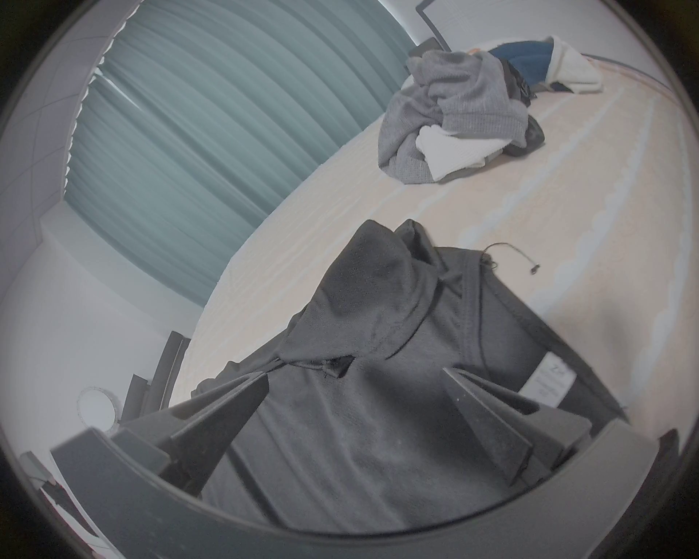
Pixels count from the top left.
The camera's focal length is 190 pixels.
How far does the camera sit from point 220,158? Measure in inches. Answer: 42.0 in
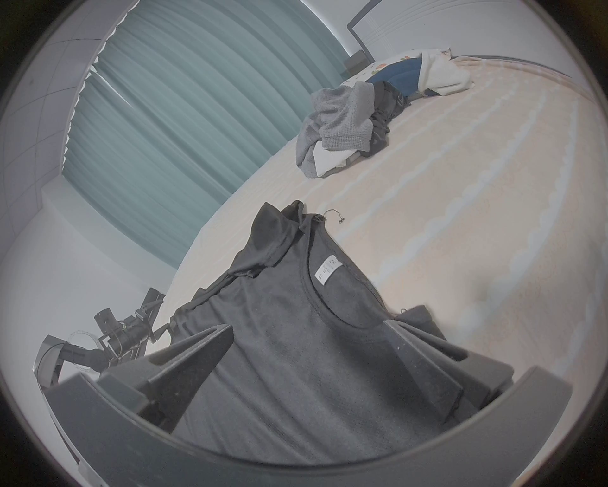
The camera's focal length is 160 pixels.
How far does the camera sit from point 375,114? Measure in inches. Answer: 10.8 in
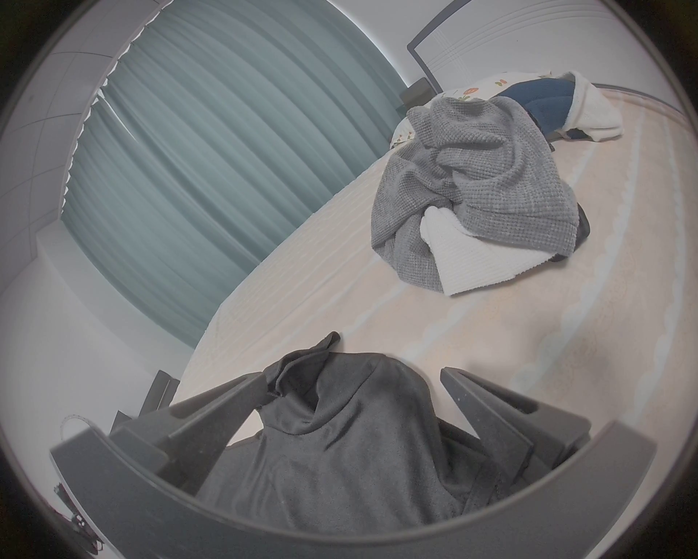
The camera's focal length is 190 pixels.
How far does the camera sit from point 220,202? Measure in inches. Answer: 45.2 in
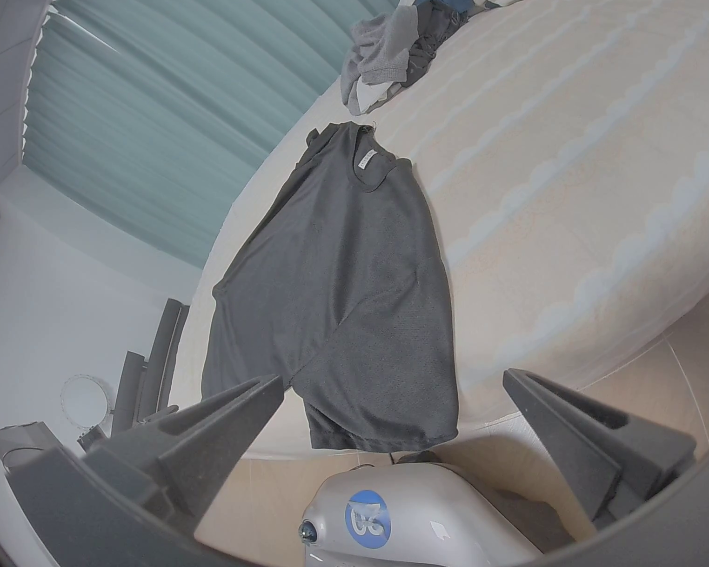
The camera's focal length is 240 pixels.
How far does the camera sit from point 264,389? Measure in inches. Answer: 3.4 in
